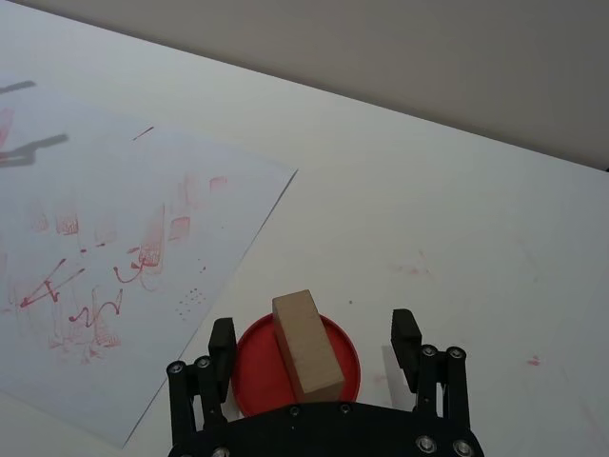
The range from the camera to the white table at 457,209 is 10.7 inches.
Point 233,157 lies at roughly 11.2 inches from the camera.
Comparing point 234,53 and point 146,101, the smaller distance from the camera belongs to point 146,101.
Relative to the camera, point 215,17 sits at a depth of 13.9 inches.
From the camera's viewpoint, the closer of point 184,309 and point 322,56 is point 184,309.
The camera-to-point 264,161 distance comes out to 11.2 inches.
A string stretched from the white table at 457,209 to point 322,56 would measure 7.3 inches.
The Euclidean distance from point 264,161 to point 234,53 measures 6.1 inches.
